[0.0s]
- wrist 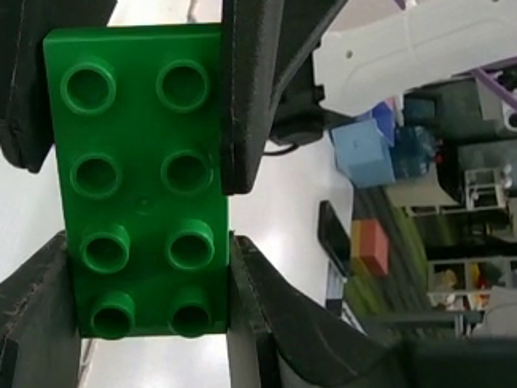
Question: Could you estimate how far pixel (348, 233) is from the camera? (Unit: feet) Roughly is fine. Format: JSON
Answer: {"estimate_ft": 4}

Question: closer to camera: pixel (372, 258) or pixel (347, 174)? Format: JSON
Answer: {"estimate": "pixel (347, 174)"}

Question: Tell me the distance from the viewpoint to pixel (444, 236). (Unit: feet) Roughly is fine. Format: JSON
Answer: {"estimate_ft": 21}

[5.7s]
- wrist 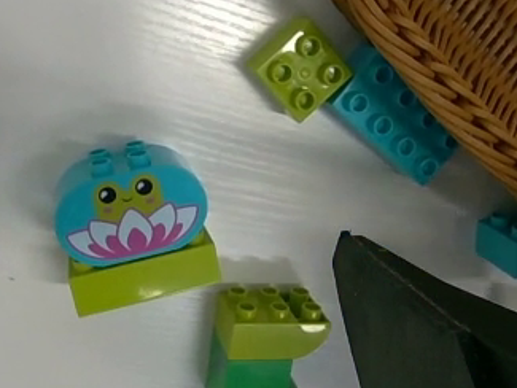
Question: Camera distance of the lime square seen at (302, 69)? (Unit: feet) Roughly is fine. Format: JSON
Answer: {"estimate_ft": 1}

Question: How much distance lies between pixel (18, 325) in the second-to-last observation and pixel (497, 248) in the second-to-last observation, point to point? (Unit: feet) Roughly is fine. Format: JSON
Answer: {"estimate_ft": 22}

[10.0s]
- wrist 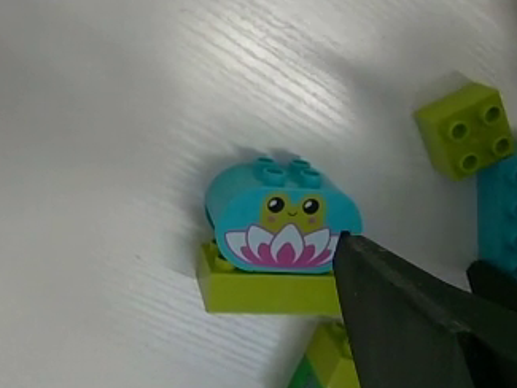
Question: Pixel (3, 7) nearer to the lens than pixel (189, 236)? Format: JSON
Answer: {"estimate": true}

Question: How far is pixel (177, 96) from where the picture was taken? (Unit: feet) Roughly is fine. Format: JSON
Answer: {"estimate_ft": 1}

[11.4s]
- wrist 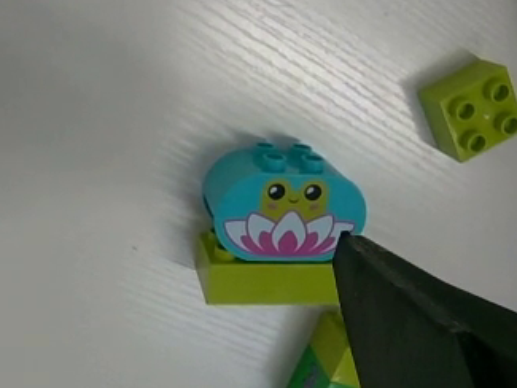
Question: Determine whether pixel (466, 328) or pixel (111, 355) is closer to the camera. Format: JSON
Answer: {"estimate": "pixel (466, 328)"}

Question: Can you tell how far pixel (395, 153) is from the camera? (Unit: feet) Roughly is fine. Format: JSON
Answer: {"estimate_ft": 1}

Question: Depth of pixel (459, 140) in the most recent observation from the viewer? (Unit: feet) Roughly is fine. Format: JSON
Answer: {"estimate_ft": 1}

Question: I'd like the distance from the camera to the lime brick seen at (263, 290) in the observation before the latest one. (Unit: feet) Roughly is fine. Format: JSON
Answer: {"estimate_ft": 1}

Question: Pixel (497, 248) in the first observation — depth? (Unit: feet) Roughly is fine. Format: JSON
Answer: {"estimate_ft": 21}

